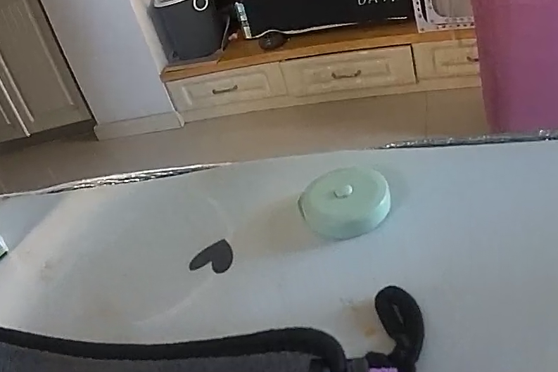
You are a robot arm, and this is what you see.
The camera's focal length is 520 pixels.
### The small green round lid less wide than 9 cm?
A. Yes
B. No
A

